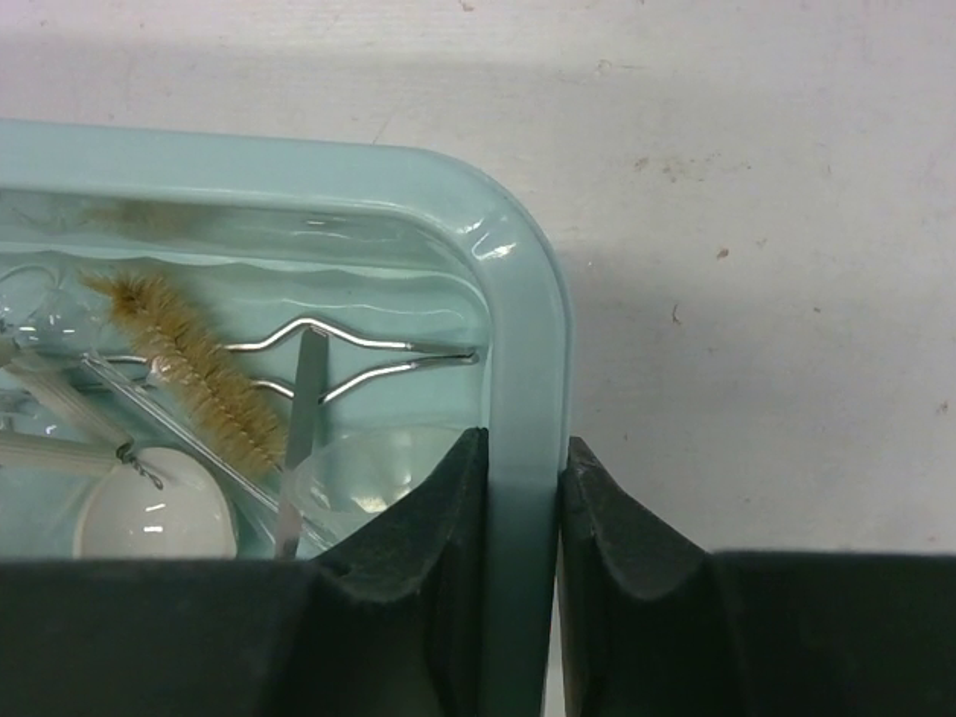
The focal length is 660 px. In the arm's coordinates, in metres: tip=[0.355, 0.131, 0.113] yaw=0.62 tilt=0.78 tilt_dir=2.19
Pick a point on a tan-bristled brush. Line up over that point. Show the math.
Tan-bristled brush: at (157, 318)
Spot straight below the gripper: (522, 445)
Error right in the image ≈ -0.140 m
Error up in the image ≈ 0.026 m
Image right, in the arm's axes = (cos(yaw), sin(yaw)) = (cos(0.62), sin(0.62)) = (0.814, 0.581)
Image up, in the arm's axes = (-sin(yaw), cos(yaw)) = (-0.581, 0.814)
Move = error right × image right + error up × image up = -0.140 × (0.814, 0.581) + 0.026 × (-0.581, 0.814) = (-0.129, -0.060) m
Target = tip + move = (0.355, 0.131) + (-0.129, -0.060) = (0.226, 0.071) m
Distance to move = √((-0.129)² + (-0.060)²) = 0.142 m
Lined up before the move (within 0.02 m)? 0.142 ≥ 0.02, so no
